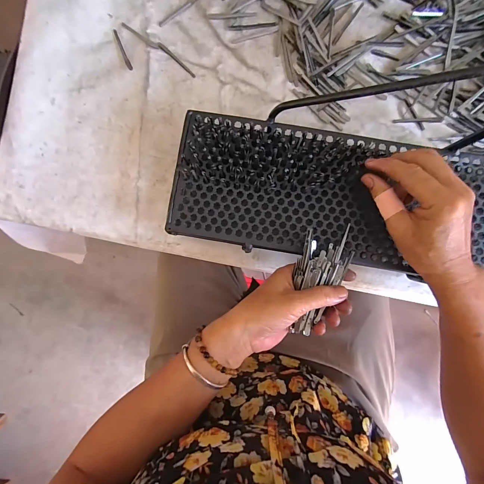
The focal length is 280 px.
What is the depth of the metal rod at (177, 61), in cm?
38.8
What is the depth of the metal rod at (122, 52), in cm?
39.5
